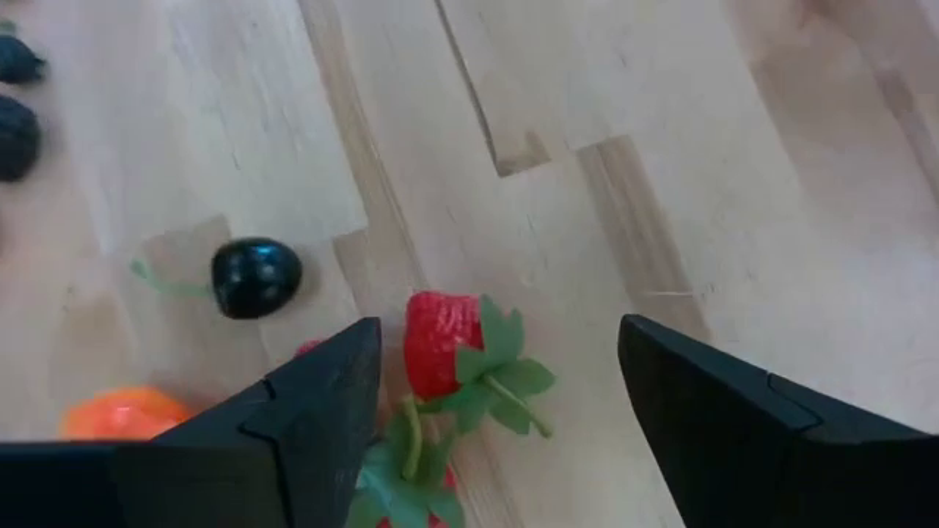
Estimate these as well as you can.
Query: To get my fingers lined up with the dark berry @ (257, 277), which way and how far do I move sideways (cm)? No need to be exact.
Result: left: 7 centimetres
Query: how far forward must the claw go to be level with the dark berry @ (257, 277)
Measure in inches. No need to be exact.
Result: 1 inch
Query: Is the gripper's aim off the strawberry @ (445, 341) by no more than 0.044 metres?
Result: yep
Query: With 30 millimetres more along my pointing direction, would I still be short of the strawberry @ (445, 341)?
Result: nope
